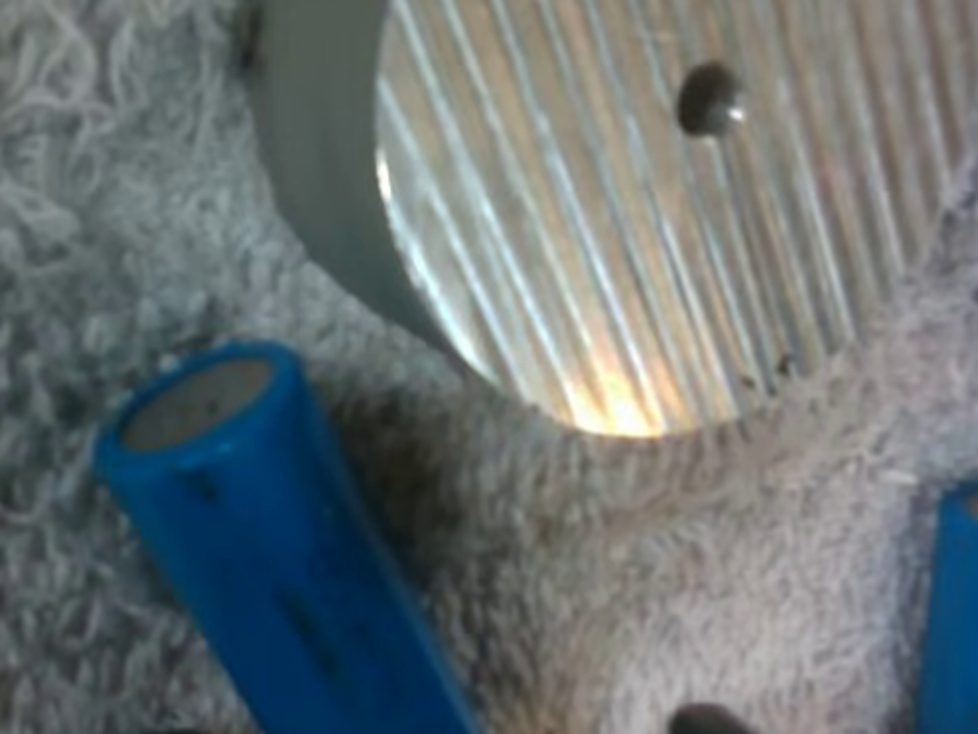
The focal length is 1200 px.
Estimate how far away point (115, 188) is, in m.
0.10
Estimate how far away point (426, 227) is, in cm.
7.7
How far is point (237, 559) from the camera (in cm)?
9.2
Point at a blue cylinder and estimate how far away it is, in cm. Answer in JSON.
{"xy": [219, 460], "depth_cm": 8.8}
